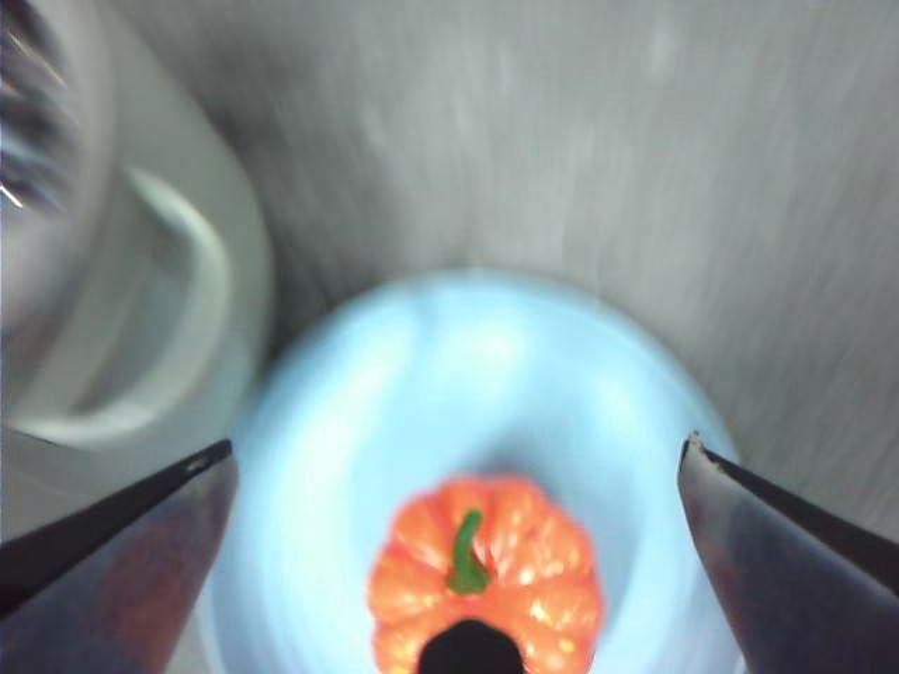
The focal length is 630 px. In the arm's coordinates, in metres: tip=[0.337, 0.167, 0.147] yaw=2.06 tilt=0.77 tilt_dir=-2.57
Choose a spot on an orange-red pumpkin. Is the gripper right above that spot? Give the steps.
Orange-red pumpkin: at (483, 576)
Spot straight below the gripper: (476, 507)
Error right in the picture: about 0.002 m
Error up in the picture: about -0.020 m
Picture right, in the arm's axes = (cos(yaw), sin(yaw)) = (cos(2.06), sin(2.06)) = (-0.470, 0.883)
Picture up, in the arm's axes = (-sin(yaw), cos(yaw)) = (-0.883, -0.470)
Move = error right * picture right + error up * picture up = 0.002 * (-0.470, 0.883) + (-0.020) * (-0.883, -0.470) = (0.017, 0.011) m
Goal = tip + move = (0.337, 0.167) + (0.017, 0.011) = (0.354, 0.178) m
Length of the move = sqrt(0.017^2 + 0.011^2) = 0.02025 m
Lined up (within 0.02 m)? 0.02025 >= 0.02, so no
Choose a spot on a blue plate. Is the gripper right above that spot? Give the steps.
Blue plate: at (423, 379)
Spot straight below the gripper: (476, 507)
Error right in the picture: about -0.026 m
Error up in the picture: about 0.060 m
Picture right, in the arm's axes = (cos(yaw), sin(yaw)) = (cos(2.06), sin(2.06)) = (-0.470, 0.883)
Picture up, in the arm's axes = (-sin(yaw), cos(yaw)) = (-0.883, -0.470)
Move = error right * picture right + error up * picture up = -0.026 * (-0.470, 0.883) + 0.060 * (-0.883, -0.470) = (-0.041, -0.051) m
Goal = tip + move = (0.337, 0.167) + (-0.041, -0.051) = (0.296, 0.116) m
Length of the move = sqrt((-0.041)^2 + (-0.051)^2) = 0.065 m
Lined up (within 0.02 m)? 0.065 >= 0.02, so no
